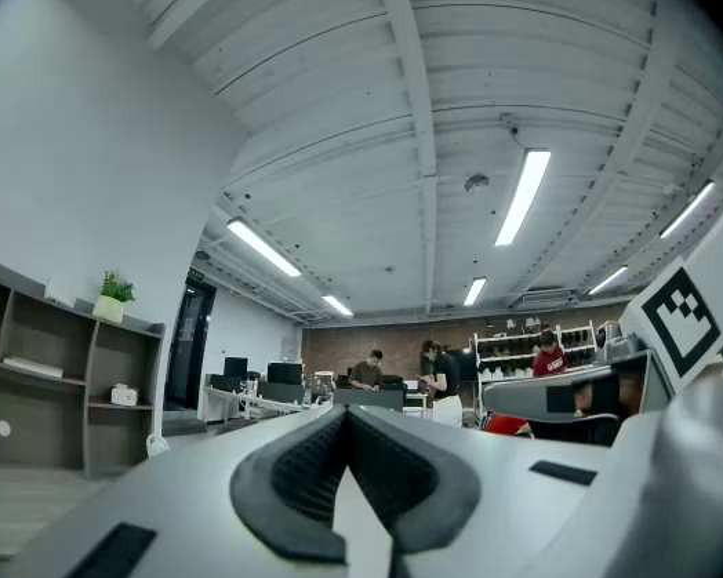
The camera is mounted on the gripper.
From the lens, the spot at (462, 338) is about 4457 mm away.
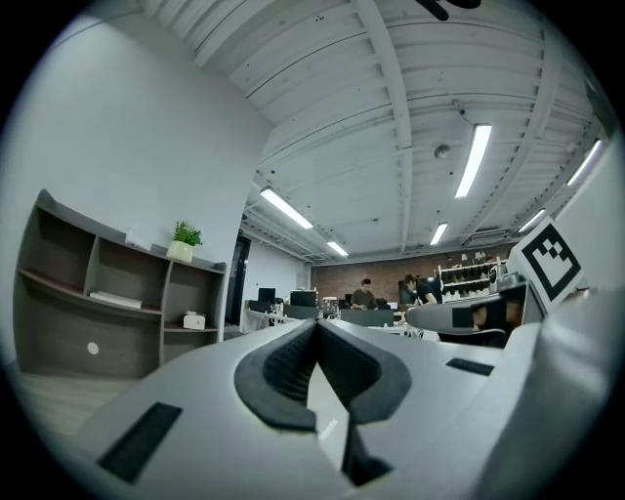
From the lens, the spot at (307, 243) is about 4258 mm away.
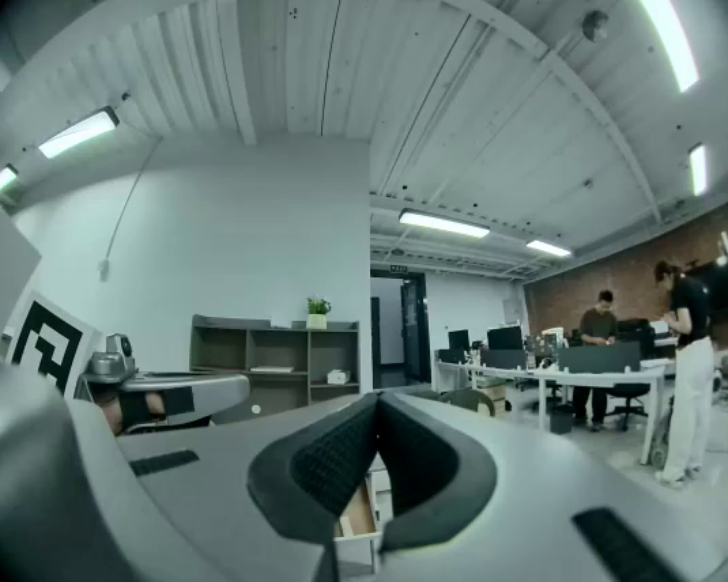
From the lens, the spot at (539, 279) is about 3811 mm away.
